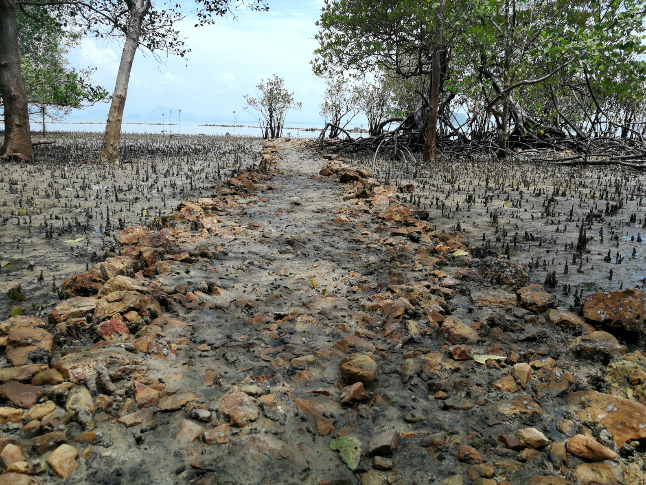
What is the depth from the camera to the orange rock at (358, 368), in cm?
191.1
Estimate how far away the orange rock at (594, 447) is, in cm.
134.5
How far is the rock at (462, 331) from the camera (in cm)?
203.7
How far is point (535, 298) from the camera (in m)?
2.639
